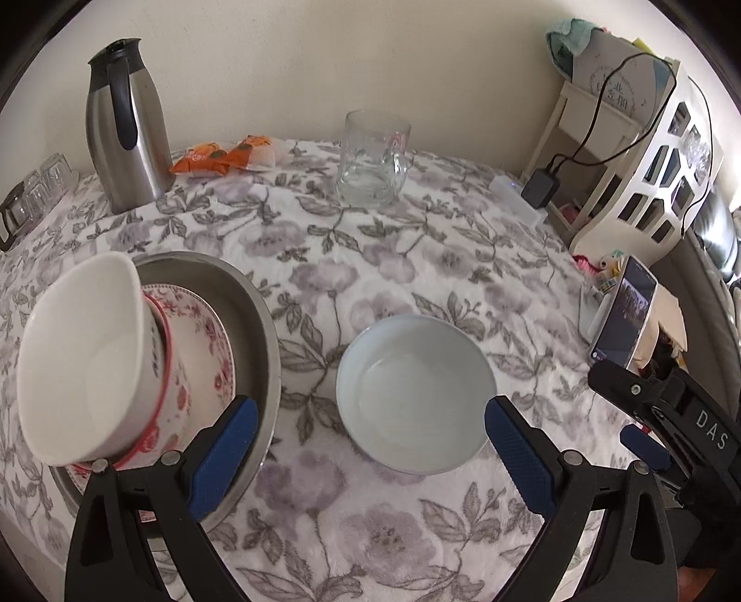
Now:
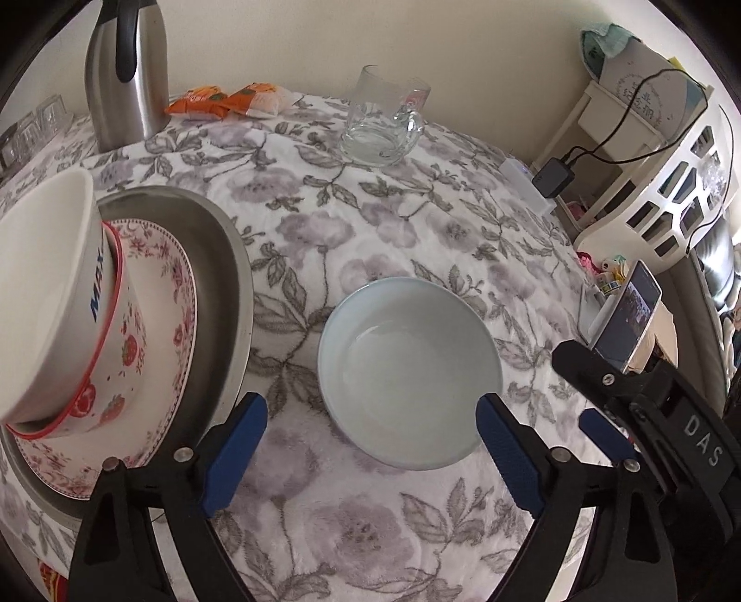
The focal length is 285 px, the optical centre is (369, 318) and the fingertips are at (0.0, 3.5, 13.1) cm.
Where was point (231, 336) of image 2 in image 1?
[264, 381]
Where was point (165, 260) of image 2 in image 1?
[197, 319]
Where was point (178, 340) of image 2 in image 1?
[218, 385]
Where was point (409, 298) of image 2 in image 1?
[410, 333]
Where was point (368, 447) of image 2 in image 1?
[386, 461]
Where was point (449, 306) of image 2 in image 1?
[447, 336]
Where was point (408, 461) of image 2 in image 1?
[423, 469]
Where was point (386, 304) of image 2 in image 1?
[391, 340]
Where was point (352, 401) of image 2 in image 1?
[369, 423]
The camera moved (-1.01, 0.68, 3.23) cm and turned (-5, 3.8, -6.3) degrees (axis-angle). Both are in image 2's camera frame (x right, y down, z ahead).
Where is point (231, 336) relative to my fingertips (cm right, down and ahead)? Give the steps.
Same point in image 1: (264, 381)
Lens distortion: small
With the camera's turn undone = (264, 381) rotated by (5, -3.8, 6.3) degrees = (239, 344)
Shift in x = 239 - 231 = 8 px, too small to triangulate
Depth ≈ 12.4 cm
Right of the camera ≈ -6.6 cm
Down from the camera ≈ 0.9 cm
Offset = (right, down, depth) - fingertips = (-6.6, 0.9, 12.4) - (0.0, 3.5, 13.1) = (-6.6, -2.6, -0.7) cm
Between the fingers? no
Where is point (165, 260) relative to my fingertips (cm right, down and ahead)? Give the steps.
Same point in image 1: (197, 319)
Lens distortion: too large to triangulate
Depth ≈ 14.5 cm
Right of the camera ≈ -13.0 cm
Down from the camera ≈ -3.7 cm
Offset = (right, down, depth) - fingertips = (-13.0, -3.7, 14.5) - (0.0, 3.5, 13.1) = (-13.0, -7.2, 1.4) cm
Between the fingers? no
